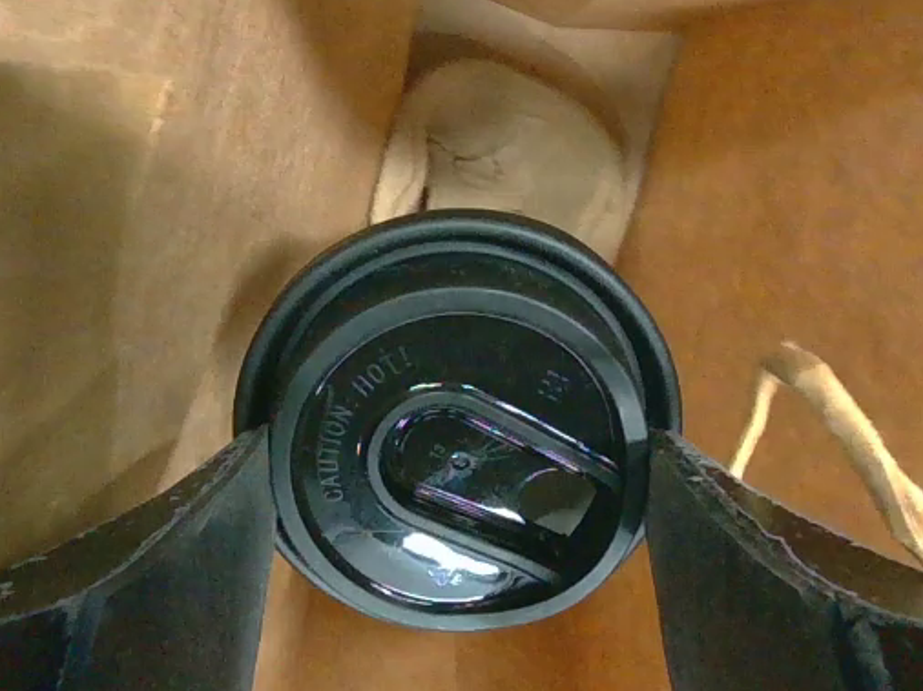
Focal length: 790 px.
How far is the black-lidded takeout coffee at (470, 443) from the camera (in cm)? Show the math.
Actual size ≈ 8.1 cm
Edge pixels: (390, 218), (533, 620)
Size in the image = √((533 − 390)² + (620 − 218)²) = 427 px
Depth = focal length × actual size / size in the image = 790 × 8.1 / 427 = 15.0 cm
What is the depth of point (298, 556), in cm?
15.2
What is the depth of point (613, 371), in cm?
13.9
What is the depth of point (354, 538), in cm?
14.8
